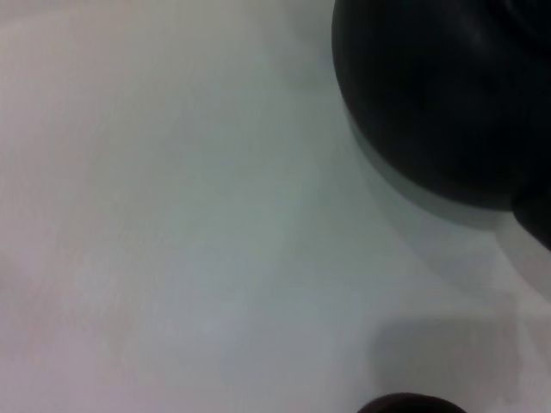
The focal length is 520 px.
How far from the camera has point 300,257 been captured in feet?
0.66

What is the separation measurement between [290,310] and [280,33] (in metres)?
0.12

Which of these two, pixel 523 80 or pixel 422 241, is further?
pixel 422 241

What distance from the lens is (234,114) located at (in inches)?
8.35

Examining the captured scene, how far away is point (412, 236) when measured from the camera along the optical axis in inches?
8.27

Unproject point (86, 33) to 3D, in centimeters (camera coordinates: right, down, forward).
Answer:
(-7.8, -7.0, 21.2)

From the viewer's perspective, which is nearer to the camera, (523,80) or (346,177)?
(523,80)

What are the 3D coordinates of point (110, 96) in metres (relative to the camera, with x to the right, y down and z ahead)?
(-0.067, -0.044, 0.207)

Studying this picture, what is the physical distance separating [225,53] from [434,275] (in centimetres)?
12.4

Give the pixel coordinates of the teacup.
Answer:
[411,403]

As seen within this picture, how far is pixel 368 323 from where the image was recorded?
20.0 cm

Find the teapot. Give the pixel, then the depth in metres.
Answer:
(440, 95), 0.156 metres

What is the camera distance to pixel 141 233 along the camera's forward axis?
7.74 inches

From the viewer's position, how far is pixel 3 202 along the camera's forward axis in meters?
0.19

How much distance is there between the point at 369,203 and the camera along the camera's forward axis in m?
0.21

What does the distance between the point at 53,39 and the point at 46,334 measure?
0.377ft

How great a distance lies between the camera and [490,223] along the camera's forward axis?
8.48 inches

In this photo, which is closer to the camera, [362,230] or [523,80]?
[523,80]
